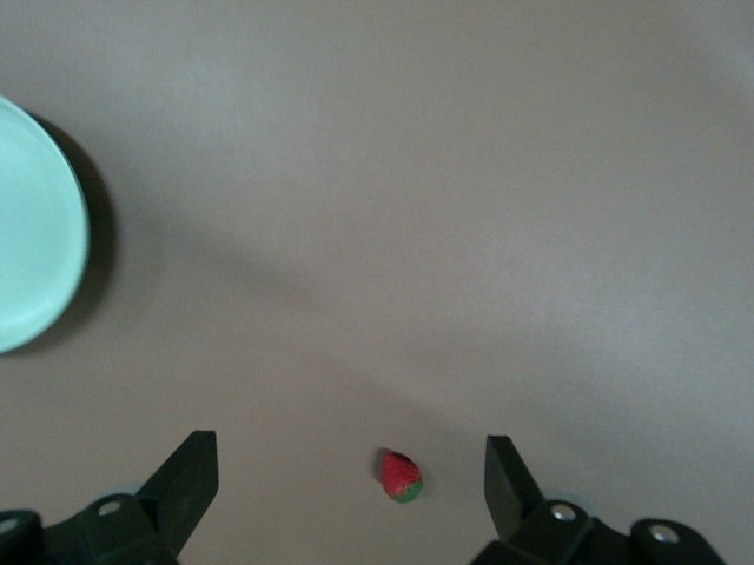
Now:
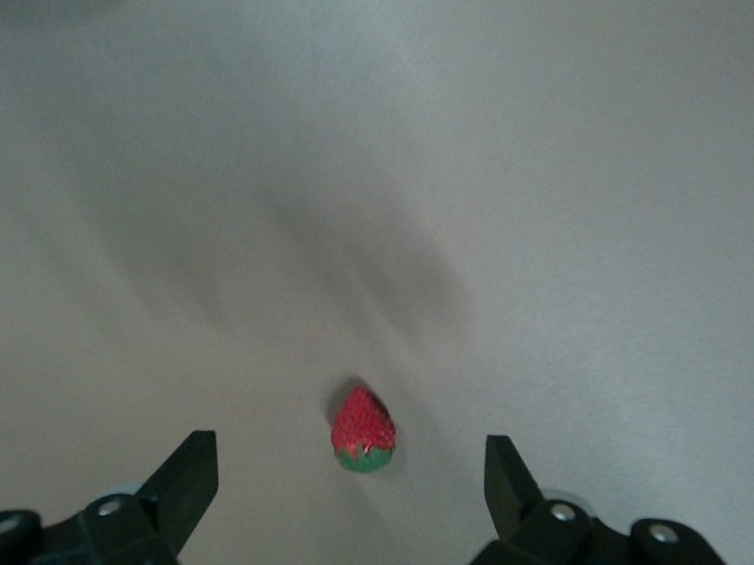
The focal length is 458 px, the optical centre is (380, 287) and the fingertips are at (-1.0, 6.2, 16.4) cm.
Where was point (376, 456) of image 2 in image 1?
[412, 488]
